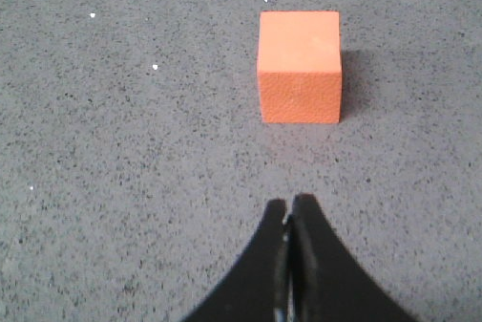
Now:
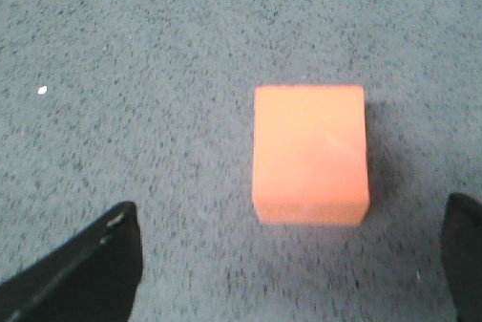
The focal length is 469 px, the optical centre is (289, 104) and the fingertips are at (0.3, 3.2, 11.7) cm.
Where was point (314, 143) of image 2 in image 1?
[302, 40]
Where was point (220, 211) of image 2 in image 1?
[231, 116]
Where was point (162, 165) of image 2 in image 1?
[187, 88]
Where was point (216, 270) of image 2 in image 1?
[227, 152]
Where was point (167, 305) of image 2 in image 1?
[188, 173]
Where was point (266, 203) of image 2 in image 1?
[266, 73]
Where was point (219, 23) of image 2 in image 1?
[233, 4]
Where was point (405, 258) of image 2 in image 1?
[374, 144]
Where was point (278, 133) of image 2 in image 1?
[276, 35]
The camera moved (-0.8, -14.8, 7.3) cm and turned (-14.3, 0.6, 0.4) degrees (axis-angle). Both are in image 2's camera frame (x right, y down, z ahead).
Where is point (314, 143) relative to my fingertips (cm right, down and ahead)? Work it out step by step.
Same point in image 1: (302, 40)
Lens distortion: small
Corrected for the turn = (302, 40) rotated by (14.3, -0.6, -0.4) degrees = (297, -86)
Shift in y = -86 − 143 = -229 px
Pixels from centre = -86 − 104 = -190 px
Depth = (focal length × move down − pixels from centre × move ahead) ÷ shift = (469 × (-14.8) − (-190) × 7.3) ÷ (-229) = (-6941.2 − (-1387)) ÷ (-229) = -5554.2 ÷ (-229) = 24.3 cm
Right of the camera = (x − centre x) × depth ÷ focal length = (314 − 289) × 24.3 ÷ 469 = 1.3 cm
Down from the camera = (y − centre y) × depth ÷ focal length = (143 − 104) × 24.3 ÷ 469 = 2.0 cm
From the fingertips = (right, down, depth) − fingertips = (1.3, 2.0, 24.3) − (0.3, 3.2, 11.7) = (1.0, -1.2, 12.6) cm
Would the fingertips close on that exact spot? no
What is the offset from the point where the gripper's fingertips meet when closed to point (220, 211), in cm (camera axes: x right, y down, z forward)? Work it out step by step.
Same point in image 1: (231, 116)
Lens distortion: small
Corrected for the turn = (231, 116) rotated by (14.3, -0.6, -0.4) degrees = (224, -2)
Shift in y = -2 − 211 = -213 px
Pixels from centre = -2 − 104 = -106 px
Depth = (focal length × move down − pixels from centre × move ahead) ÷ shift = (469 × (-14.8) − (-106) × 7.3) ÷ (-213) = (-6941.2 − (-773.8)) ÷ (-213) = -6167.4 ÷ (-213) = 29.0 cm
Right of the camera = (x − centre x) × depth ÷ focal length = (220 − 289) × 29.0 ÷ 469 = -4.3 cm
Down from the camera = (y − centre y) × depth ÷ focal length = (211 − 104) × 29.0 ÷ 469 = 6.6 cm
From the fingertips = (right, down, depth) − fingertips = (-4.3, 6.6, 29.0) − (0.3, 3.2, 11.7) = (-4.6, 3.4, 17.3) cm
Would the fingertips close on that exact spot? no
